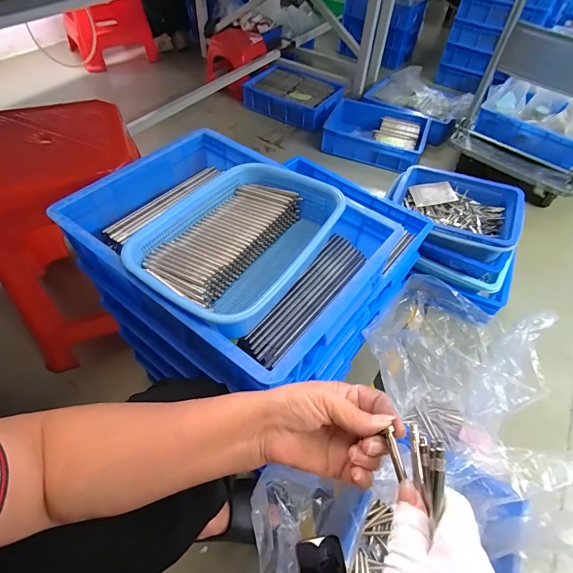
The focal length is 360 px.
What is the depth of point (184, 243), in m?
0.471
